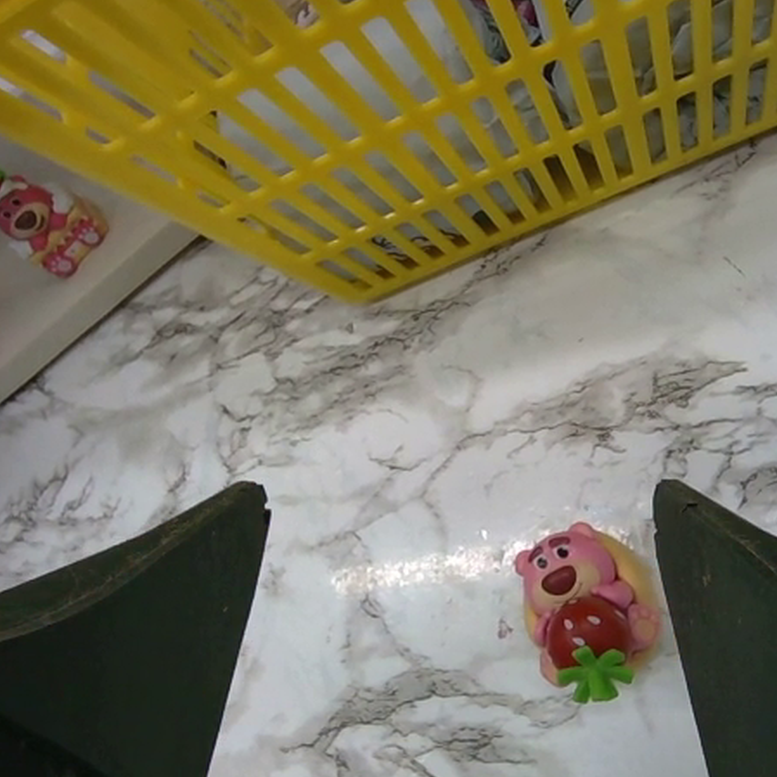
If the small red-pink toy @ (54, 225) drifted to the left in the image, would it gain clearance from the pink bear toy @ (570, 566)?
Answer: Yes
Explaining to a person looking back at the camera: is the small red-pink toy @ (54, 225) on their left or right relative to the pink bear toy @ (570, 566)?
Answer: Right
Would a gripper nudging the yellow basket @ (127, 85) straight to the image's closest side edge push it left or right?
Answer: Left
